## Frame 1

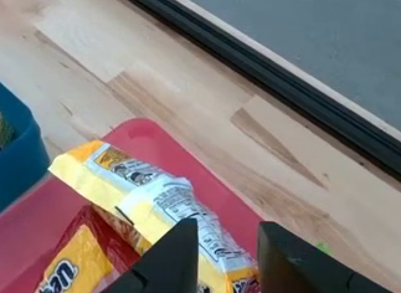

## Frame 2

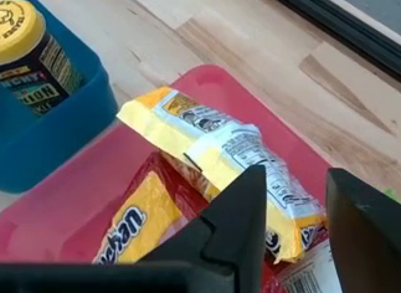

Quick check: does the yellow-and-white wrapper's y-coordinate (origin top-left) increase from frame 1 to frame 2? no
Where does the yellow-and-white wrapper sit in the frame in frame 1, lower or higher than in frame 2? lower
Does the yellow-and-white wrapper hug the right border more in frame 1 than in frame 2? no
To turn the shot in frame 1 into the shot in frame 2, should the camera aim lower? yes
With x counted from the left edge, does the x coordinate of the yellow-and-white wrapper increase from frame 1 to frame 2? yes
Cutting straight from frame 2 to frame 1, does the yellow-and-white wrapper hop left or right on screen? left
